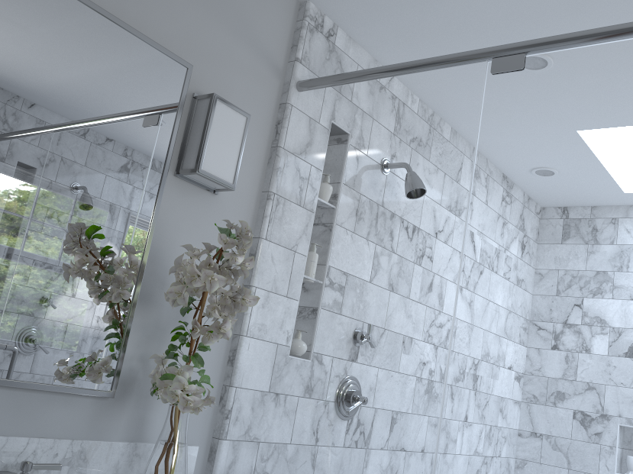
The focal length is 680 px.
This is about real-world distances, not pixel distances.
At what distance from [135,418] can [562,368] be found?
15.3 feet

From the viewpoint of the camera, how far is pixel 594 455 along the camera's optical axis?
518 centimetres

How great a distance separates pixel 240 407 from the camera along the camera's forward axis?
4916mm

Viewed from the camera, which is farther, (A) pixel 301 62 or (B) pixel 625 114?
(B) pixel 625 114

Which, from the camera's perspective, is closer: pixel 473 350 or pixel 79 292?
pixel 79 292

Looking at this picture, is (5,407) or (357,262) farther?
(357,262)

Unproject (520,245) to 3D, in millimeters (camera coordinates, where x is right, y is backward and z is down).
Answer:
(1948, -6417, 80)

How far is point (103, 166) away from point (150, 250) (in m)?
0.28

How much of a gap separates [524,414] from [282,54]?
4340mm

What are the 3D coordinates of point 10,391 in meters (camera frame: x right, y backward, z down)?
(-0.72, -1.63, 0.37)

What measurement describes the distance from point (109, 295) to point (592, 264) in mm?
5353

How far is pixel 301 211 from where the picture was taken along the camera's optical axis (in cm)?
592

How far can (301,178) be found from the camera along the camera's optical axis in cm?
611

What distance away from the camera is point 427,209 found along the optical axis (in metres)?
6.08

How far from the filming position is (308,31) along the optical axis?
95.6 inches

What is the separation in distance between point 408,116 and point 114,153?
16.4ft

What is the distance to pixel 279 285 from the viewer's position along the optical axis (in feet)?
18.1

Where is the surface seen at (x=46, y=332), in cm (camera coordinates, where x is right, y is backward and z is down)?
(-66, -167, 23)

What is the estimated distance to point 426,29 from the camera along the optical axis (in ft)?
8.12

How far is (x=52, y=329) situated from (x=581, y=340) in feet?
16.8

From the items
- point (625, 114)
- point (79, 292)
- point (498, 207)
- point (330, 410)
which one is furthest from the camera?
point (498, 207)

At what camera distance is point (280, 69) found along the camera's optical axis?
2.37 meters

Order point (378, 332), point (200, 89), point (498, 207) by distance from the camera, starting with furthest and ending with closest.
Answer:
point (498, 207) → point (378, 332) → point (200, 89)
